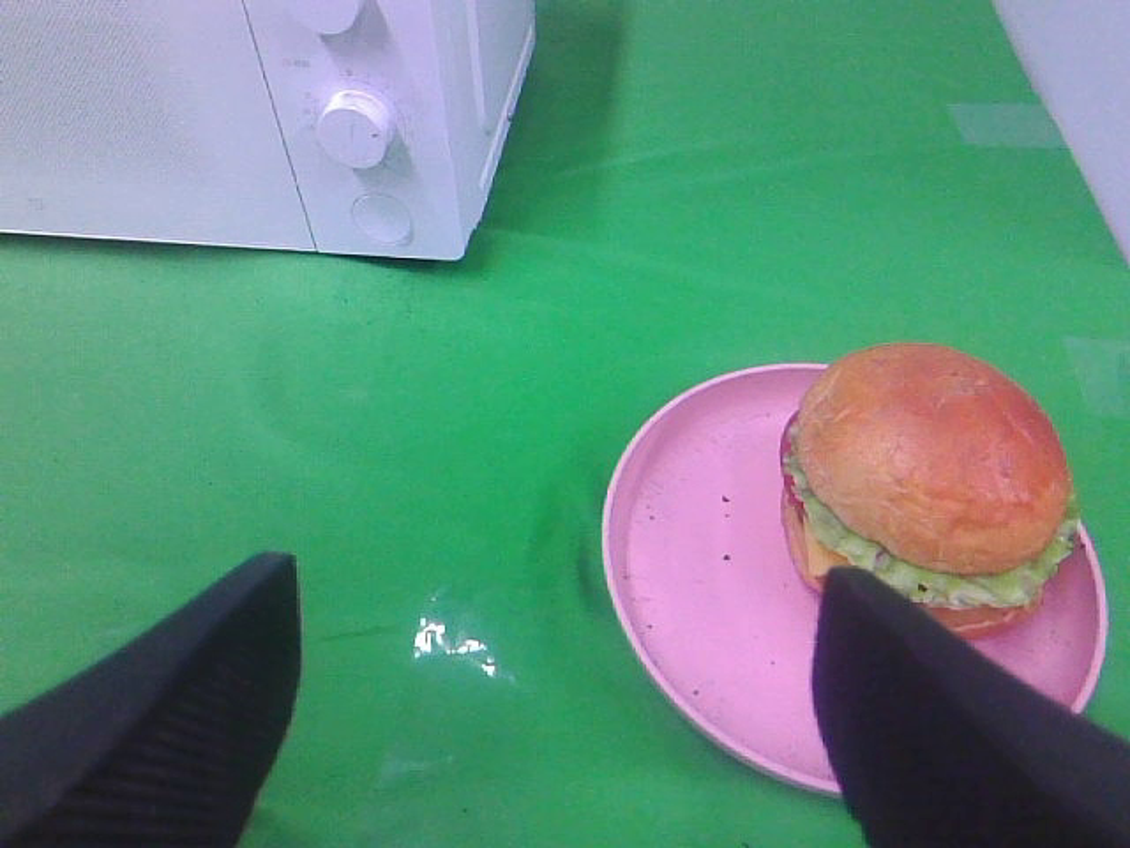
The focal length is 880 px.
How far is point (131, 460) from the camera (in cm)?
46.9
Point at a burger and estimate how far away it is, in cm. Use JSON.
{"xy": [924, 467], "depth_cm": 33.7}
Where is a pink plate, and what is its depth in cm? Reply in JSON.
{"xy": [715, 610], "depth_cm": 41.0}
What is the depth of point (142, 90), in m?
0.466
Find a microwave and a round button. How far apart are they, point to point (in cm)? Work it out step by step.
Microwave: at (279, 124), depth ≈ 47.2 cm
Round button: at (382, 216), depth ≈ 51.2 cm
Offset in the image plane ≈ 6.1 cm
Depth offset = 51.2 - 47.2 = 4.0 cm
Total distance = √(offset in the image plane² + depth offset²) = √(6.1² + 4.0²) = 7.3 cm
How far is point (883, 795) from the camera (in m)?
0.102
